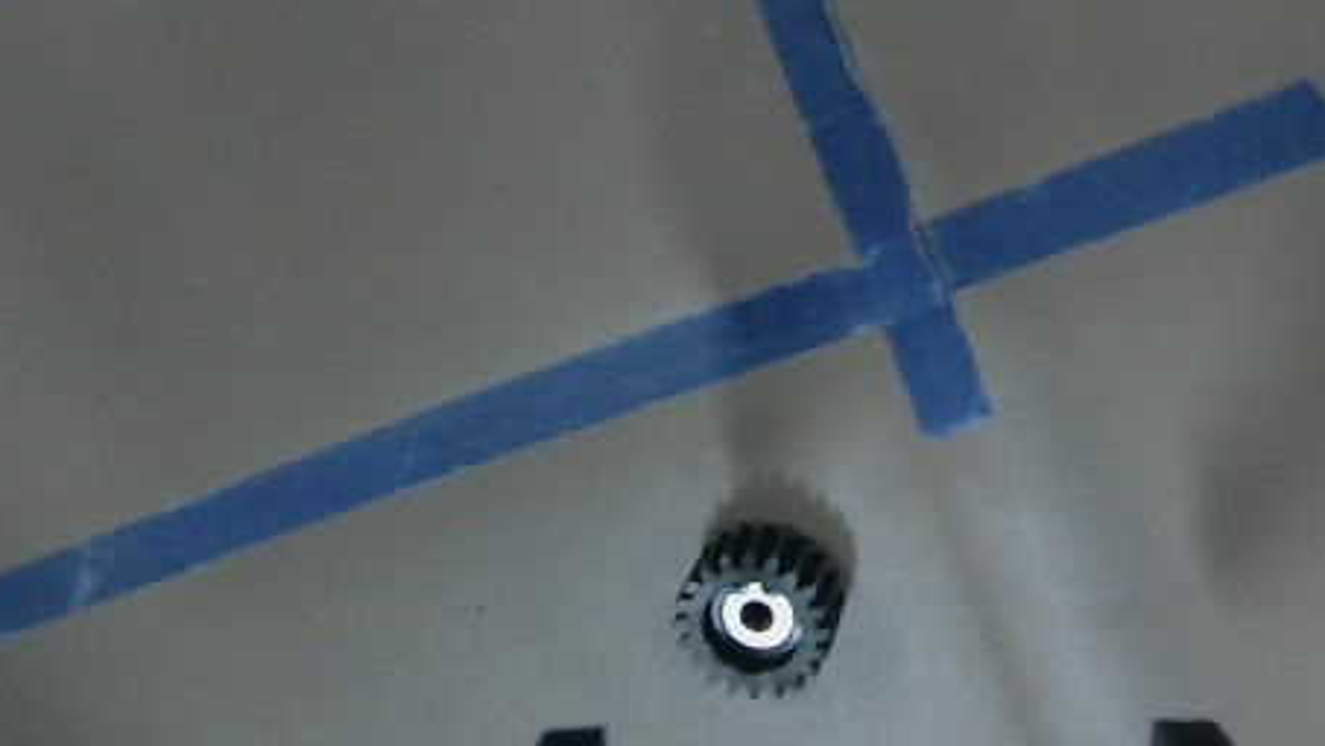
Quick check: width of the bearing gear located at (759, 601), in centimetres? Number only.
2.1
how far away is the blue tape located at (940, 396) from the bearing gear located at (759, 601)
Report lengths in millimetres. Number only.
39
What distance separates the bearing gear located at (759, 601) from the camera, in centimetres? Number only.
18.9
